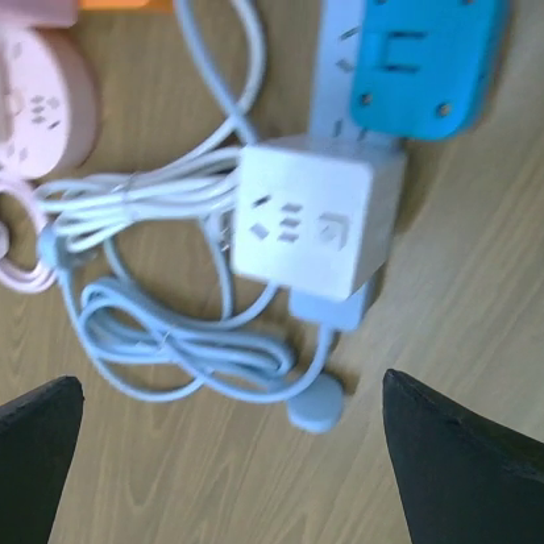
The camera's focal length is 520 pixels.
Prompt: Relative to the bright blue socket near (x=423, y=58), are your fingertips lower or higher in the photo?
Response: Lower.

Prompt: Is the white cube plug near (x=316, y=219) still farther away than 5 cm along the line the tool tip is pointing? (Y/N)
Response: Y.

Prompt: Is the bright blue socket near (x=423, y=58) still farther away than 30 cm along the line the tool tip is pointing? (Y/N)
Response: N.

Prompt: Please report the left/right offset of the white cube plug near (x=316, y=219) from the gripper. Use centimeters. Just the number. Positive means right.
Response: +3

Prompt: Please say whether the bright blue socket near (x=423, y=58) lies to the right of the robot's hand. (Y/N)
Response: Y.

